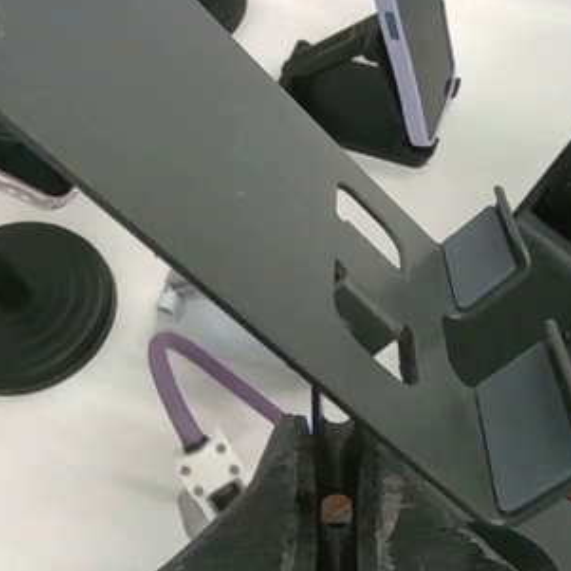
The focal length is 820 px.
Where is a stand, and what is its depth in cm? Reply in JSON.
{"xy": [336, 76], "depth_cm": 54.4}
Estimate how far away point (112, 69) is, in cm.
8.2
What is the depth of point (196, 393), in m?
0.47
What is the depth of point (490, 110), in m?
0.57
